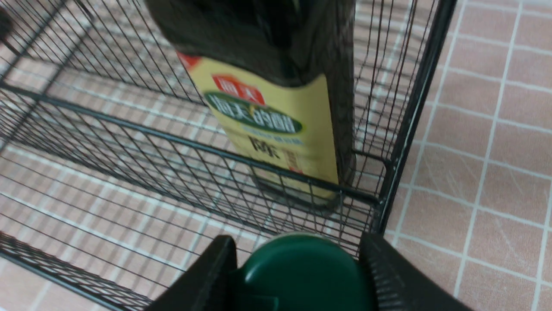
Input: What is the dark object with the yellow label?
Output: It looks like a dark bottle or jar with a yellow label.
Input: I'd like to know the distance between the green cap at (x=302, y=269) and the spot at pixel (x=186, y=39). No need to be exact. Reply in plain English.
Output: Straight line: 95 mm.
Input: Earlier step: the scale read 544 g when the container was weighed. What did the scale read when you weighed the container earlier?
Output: The scale read 544 g.
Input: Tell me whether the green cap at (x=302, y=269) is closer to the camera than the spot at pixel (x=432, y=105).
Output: Yes
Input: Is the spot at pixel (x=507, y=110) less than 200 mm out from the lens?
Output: No
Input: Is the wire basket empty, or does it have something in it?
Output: Has something in it
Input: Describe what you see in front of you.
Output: A black wire basket holding a dark container with a yellow label stands on a tiled surface, and a rounded green object is between your dark gripper fingers.
